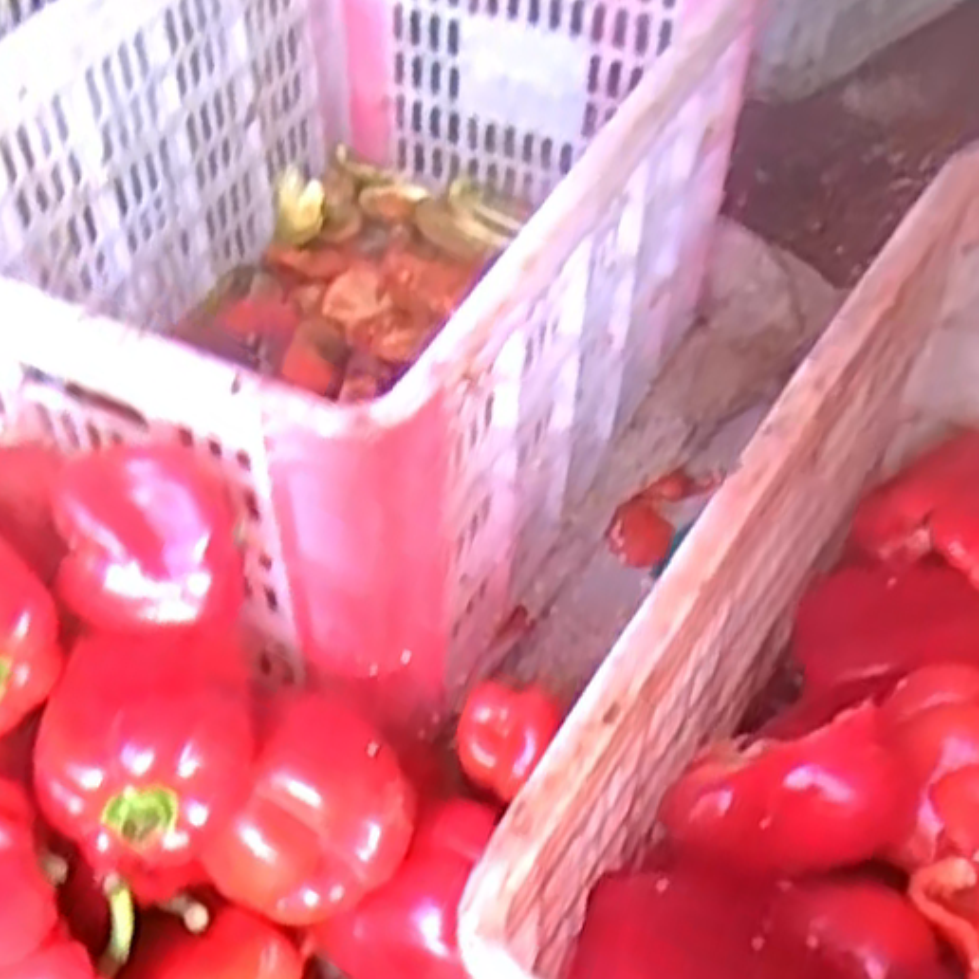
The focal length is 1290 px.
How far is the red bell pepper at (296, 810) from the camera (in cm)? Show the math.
Endpoints: (365, 717), (263, 918)
Actual size: about 10.6 cm
Size in pixels = sqrt((365 - 263)^2 + (918 - 717)^2) = 225 px
Depth = focal length * actual size / size in pixels = 1290 * 10.6 / 225 = 60.8 cm
